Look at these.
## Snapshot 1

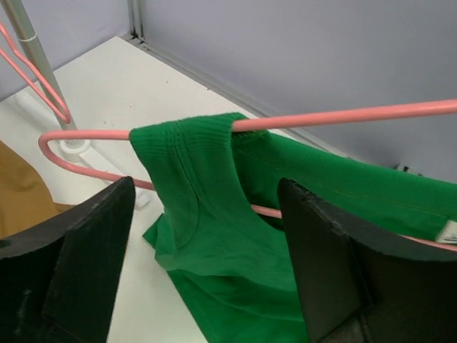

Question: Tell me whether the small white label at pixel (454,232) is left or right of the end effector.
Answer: right

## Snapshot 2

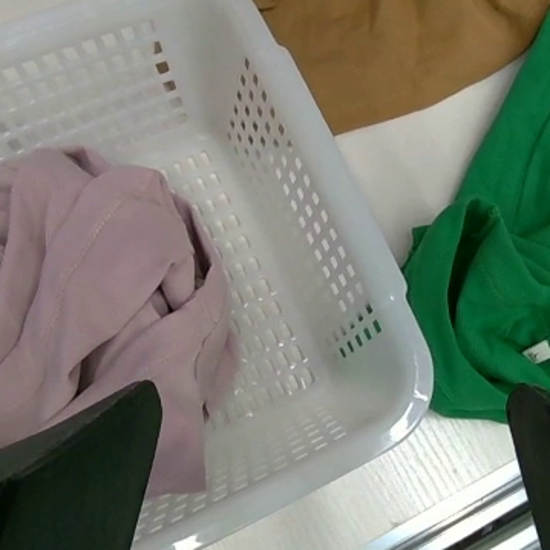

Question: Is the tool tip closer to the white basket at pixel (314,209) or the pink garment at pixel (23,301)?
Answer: The white basket is nearest.

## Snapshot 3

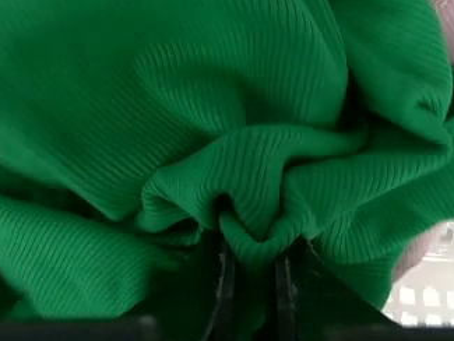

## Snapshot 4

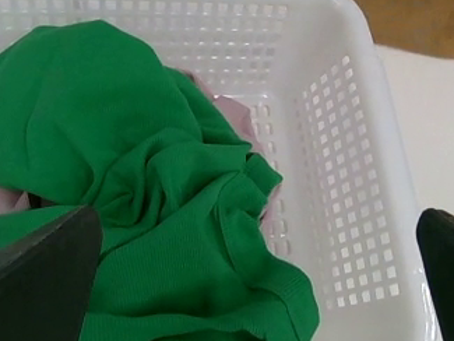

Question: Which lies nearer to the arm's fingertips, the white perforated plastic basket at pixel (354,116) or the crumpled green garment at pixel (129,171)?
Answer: Closest is the crumpled green garment.

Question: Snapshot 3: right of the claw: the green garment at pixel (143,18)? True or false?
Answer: False

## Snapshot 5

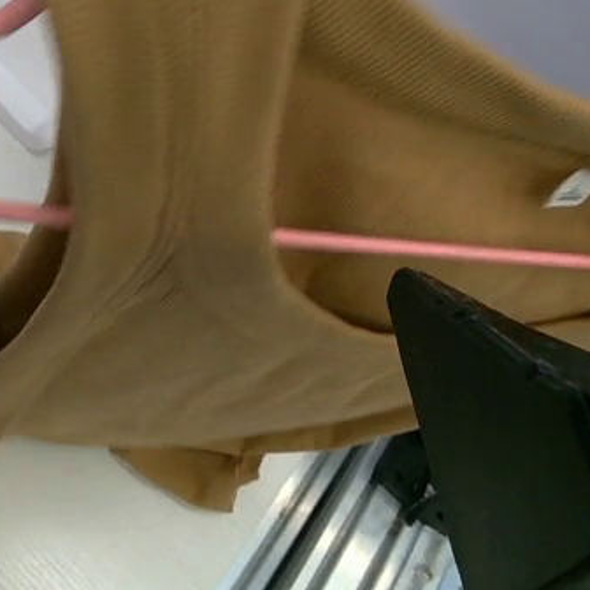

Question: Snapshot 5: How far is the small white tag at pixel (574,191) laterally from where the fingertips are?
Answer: Maybe 4.0 inches right.

